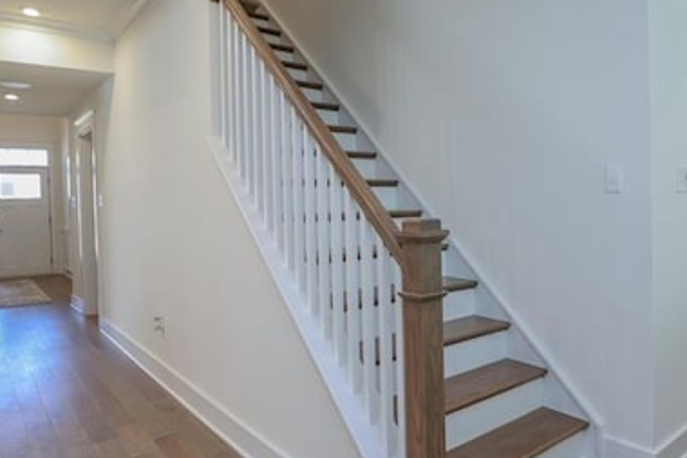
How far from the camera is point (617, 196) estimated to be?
2.22 meters

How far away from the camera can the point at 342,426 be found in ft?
6.70

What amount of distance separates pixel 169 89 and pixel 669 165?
9.68 feet

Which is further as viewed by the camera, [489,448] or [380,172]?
[380,172]

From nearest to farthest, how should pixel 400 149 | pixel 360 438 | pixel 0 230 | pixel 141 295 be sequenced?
1. pixel 360 438
2. pixel 400 149
3. pixel 141 295
4. pixel 0 230

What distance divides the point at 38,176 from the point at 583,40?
10.5 meters

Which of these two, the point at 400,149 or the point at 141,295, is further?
the point at 141,295

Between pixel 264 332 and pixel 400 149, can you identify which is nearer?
pixel 264 332

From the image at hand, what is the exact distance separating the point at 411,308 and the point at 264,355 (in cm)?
112

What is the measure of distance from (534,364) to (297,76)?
275 centimetres

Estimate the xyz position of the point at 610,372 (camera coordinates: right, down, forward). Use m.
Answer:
(1.18, 0.63, 2.33)

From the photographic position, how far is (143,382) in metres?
3.97

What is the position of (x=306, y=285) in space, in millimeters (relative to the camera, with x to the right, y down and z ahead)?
(-142, 228, 2318)

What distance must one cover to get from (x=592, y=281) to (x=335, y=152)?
4.23 feet

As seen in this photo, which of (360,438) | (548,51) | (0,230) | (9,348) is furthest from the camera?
(0,230)

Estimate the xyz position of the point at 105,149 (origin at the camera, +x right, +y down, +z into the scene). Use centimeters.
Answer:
(-209, -72, 519)

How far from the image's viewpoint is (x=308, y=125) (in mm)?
2214

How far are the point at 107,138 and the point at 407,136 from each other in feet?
10.0

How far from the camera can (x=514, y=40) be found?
258cm

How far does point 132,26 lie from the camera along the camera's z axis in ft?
14.1

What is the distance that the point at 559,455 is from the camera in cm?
228

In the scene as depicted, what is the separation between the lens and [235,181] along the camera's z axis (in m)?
2.82

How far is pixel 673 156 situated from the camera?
2.24 meters
